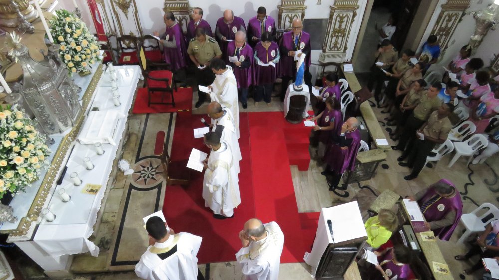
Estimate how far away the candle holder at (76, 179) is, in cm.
381.6
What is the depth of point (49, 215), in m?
3.52
